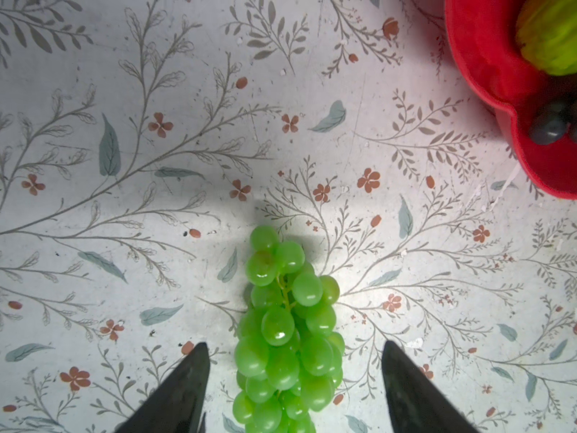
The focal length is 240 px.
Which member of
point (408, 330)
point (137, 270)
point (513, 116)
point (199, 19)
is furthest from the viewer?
point (408, 330)

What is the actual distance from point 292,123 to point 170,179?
8.9 cm

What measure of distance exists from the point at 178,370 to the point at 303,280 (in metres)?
0.078

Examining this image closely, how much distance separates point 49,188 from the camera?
159 millimetres

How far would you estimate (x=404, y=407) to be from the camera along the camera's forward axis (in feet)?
0.250

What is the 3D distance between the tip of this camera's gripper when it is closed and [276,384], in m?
0.045

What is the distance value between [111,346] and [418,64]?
0.288 meters

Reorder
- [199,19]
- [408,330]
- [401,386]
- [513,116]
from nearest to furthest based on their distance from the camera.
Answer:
[401,386], [513,116], [199,19], [408,330]

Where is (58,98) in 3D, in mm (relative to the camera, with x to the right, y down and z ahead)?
(-139, -66, 150)

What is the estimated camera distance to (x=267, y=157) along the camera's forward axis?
0.548ft

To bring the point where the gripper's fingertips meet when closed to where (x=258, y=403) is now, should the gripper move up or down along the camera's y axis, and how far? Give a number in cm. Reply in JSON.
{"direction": "down", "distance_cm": 6.1}

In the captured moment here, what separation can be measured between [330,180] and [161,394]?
14.3cm

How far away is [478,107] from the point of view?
6.82 inches

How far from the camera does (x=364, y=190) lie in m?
0.177

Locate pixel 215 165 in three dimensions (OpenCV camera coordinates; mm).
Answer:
(-49, -32, 165)

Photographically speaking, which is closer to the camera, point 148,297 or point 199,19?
point 199,19

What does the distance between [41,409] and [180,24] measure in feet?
0.896

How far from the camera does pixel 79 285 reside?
0.171 m

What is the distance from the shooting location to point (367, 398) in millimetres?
211

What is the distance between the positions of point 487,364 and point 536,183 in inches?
6.78

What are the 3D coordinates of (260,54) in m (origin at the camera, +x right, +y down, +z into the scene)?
(-0.018, -0.096, 0.155)

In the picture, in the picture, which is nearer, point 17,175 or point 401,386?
point 401,386

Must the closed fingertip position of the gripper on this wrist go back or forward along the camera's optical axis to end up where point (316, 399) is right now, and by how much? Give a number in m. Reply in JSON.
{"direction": "forward", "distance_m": 0.039}

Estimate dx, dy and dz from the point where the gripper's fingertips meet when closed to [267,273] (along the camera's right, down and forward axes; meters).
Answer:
(-0.013, -0.021, 0.042)

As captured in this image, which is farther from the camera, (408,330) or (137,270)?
(408,330)

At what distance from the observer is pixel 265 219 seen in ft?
0.573

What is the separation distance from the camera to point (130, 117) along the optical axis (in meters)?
0.155
